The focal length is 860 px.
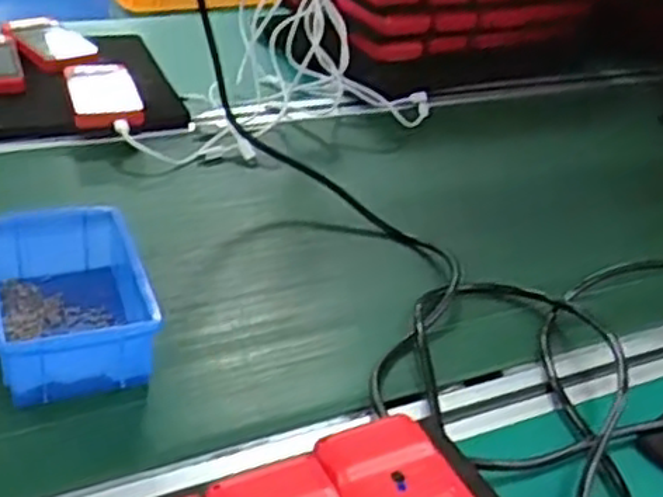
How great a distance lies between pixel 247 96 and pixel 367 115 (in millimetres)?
136

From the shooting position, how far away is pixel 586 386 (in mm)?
603

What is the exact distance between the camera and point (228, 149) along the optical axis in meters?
0.85

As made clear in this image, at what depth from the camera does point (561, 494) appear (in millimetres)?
528

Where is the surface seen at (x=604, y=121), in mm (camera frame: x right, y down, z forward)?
(369, -172, 1163)

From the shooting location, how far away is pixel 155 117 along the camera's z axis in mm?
907

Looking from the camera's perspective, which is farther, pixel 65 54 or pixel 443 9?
pixel 443 9

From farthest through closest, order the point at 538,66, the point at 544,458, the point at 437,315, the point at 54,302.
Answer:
the point at 538,66, the point at 437,315, the point at 54,302, the point at 544,458

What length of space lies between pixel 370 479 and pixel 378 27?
731 mm

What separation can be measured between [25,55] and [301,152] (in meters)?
0.33

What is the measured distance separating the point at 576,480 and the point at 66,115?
1.936ft

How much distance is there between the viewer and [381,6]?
1.03 meters

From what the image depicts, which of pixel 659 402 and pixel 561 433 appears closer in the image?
pixel 561 433

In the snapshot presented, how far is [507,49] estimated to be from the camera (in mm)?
1207

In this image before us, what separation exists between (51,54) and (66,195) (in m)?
0.23

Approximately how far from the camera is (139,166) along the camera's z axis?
0.83 meters

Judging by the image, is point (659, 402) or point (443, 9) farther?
point (443, 9)

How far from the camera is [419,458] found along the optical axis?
0.45 meters

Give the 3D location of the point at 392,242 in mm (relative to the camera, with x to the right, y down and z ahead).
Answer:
(51, -5, 725)

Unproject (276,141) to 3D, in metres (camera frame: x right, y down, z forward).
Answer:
(-0.059, -0.115, 0.919)

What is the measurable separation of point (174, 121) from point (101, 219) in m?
0.28

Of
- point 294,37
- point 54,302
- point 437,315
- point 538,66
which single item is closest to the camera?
point 54,302

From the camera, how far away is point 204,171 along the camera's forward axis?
838 mm
